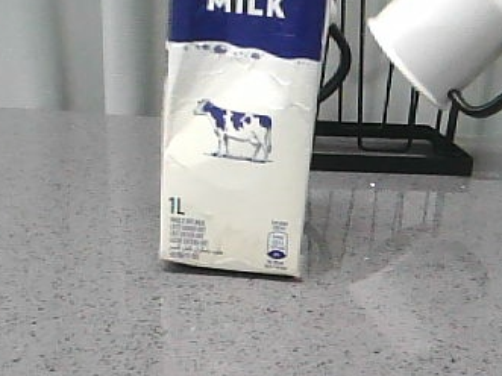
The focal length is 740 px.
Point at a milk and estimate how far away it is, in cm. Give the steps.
Pixel: (247, 32)
Edges: (164, 106), (315, 120)
Size in pixels = √((315 - 164)² + (120 - 106)²) = 152 px
Actual size ≈ 7.2 cm
Depth = focal length · actual size / size in pixels = 740 · 7.2 / 152 = 35.1 cm
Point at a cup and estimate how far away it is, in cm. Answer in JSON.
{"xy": [452, 20], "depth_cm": 53.0}
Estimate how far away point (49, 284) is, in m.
0.37
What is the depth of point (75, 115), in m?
0.72
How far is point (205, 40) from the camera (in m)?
0.34
